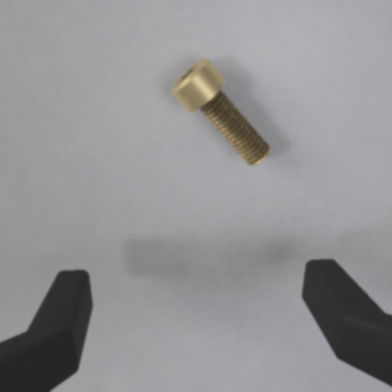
Distance to the spot at (386, 259) exceeds distance to the spot at (297, 23) by how much? (Unit: centimetres) Round it. Number only.
Answer:
3
distance from camera to the bolt at (220, 110)? (Unit: centimetres) Round it. Number only.
Answer:
10
Depth reading at the spot at (101, 267)? (Unit: centimetres) Round it. Number only.
Answer:
12
Could you estimate how far the spot at (259, 65) is from the camera? (Unit: centimetres) Round it. Number only.
Answer:
10
Please tell me the depth of the spot at (15, 22) as seen from the camera. (Unit: centimetres) Round it. Number only.
Answer:
9
